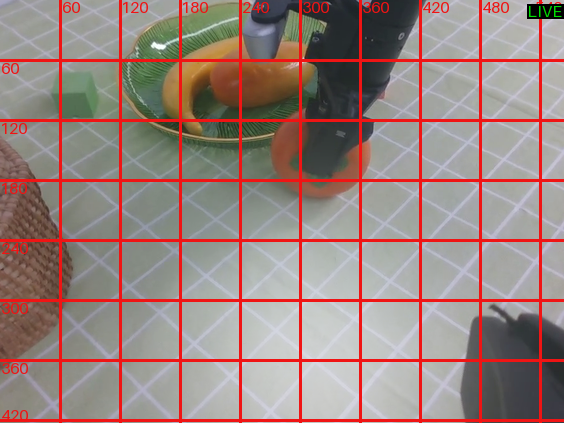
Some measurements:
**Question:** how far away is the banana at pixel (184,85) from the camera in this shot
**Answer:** 582 mm

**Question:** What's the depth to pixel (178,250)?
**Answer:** 489 mm

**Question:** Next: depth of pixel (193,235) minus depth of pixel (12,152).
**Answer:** 96 mm

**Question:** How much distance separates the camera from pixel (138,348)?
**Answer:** 424 mm

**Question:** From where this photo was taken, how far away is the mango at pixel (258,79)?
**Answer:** 564 mm

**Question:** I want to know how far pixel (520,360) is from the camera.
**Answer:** 97 mm

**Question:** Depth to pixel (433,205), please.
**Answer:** 530 mm

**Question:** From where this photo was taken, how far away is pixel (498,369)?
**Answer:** 95 mm

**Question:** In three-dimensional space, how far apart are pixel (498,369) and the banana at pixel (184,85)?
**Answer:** 529 mm

